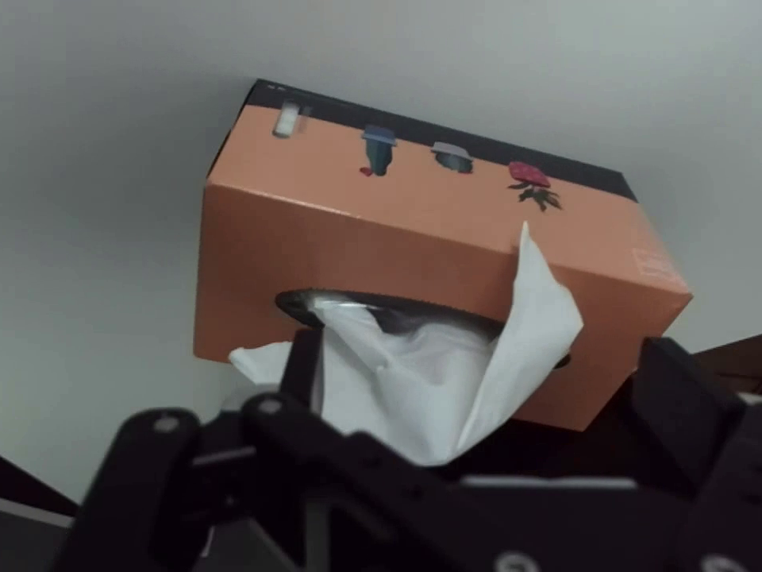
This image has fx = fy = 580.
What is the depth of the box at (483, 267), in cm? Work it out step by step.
Actual size ≈ 23.4 cm
Edge pixels: (203, 213), (684, 306)
Size in pixels = √((684 - 203)² + (306 - 213)²) = 490 px
Depth = focal length × actual size / size in pixels = 580 × 23.4 / 490 = 27.7 cm
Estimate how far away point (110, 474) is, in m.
0.094
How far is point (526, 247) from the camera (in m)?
0.251
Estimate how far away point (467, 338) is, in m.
0.284
